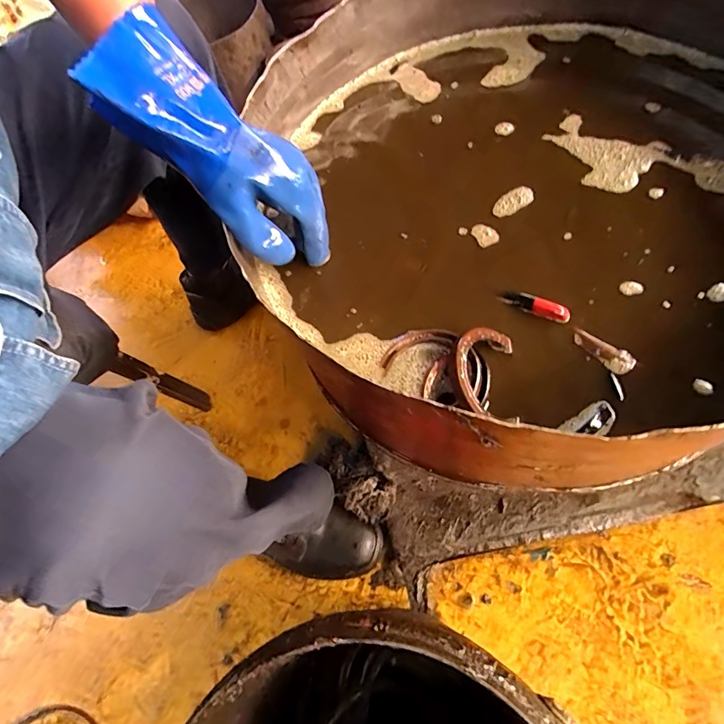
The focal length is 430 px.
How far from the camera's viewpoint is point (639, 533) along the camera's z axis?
0.571 metres

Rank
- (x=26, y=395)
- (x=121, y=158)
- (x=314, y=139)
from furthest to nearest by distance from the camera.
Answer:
(x=314, y=139) → (x=121, y=158) → (x=26, y=395)

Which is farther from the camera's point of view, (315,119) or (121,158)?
(315,119)

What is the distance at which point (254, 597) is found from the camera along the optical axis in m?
0.594

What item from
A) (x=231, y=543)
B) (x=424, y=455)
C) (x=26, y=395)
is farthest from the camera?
(x=424, y=455)

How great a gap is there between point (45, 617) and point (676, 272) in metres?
0.892

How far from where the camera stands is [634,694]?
0.510 m

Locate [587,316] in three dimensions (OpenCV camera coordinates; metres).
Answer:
(0.191, -0.038, 0.364)

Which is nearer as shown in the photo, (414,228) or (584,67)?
(414,228)

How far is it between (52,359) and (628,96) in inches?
25.93

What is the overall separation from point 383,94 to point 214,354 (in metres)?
0.488

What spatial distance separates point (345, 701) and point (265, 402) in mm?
414

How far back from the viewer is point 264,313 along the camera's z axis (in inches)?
30.95

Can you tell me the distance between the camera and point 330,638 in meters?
0.274

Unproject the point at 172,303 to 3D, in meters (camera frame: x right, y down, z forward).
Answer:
(-0.363, -0.113, 0.825)

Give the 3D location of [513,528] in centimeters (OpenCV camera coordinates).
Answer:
(19.9, 21.9, 56.7)

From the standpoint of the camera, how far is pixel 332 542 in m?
0.558

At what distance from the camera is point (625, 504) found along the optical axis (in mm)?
572

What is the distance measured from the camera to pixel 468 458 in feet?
1.178

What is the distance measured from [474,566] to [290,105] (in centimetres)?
61.4

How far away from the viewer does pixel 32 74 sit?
1.340ft

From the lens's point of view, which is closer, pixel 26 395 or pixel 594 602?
pixel 26 395

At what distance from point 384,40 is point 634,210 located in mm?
362
